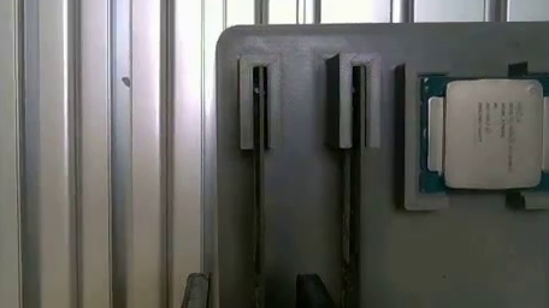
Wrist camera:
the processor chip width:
3.8 cm.
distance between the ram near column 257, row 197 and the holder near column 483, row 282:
10.2 cm.
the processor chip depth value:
18.0 cm.
